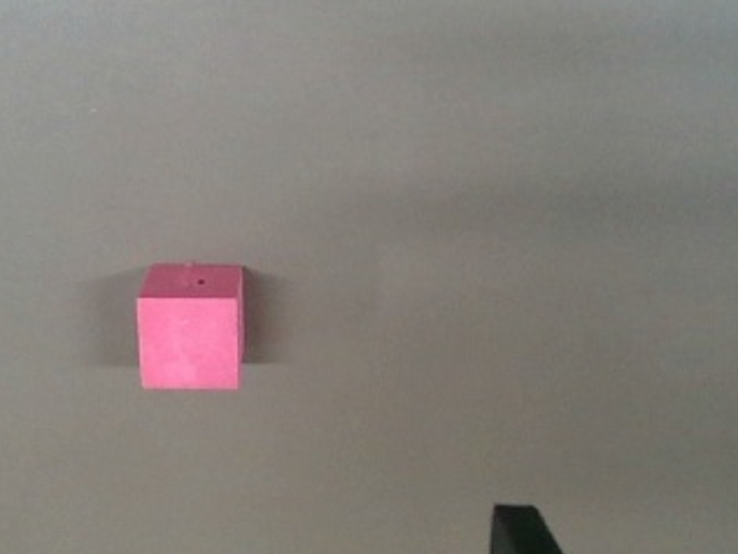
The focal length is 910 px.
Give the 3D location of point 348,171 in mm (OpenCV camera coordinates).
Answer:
(-14, -67, 569)

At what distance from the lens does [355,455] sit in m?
0.637

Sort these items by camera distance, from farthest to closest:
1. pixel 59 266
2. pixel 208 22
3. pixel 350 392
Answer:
pixel 350 392 → pixel 59 266 → pixel 208 22

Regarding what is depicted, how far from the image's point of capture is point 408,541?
0.664 m

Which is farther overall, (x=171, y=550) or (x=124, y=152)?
(x=171, y=550)

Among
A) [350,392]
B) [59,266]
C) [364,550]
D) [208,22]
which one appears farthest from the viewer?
[364,550]

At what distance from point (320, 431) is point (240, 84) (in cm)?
24.4

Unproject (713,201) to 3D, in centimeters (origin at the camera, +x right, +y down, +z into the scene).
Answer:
(21.9, -4.9, 59.8)

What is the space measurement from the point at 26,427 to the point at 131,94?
24.4 cm

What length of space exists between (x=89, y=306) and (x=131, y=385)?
0.063m

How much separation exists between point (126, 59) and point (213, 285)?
5.83 inches

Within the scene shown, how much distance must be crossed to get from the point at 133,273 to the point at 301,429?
0.158m

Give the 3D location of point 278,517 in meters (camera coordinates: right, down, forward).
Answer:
(-0.066, 0.170, 0.650)

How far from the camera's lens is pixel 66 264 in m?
0.573

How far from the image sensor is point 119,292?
0.583m

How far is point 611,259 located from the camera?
1.985ft

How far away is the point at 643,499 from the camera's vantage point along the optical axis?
66.9 cm

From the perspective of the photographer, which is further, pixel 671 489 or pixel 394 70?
pixel 671 489

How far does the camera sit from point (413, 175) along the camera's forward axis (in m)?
0.574

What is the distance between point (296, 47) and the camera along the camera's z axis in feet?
1.773

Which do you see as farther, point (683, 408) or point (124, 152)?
point (683, 408)

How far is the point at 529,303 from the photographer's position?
61.0 cm

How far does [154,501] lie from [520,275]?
0.979 feet
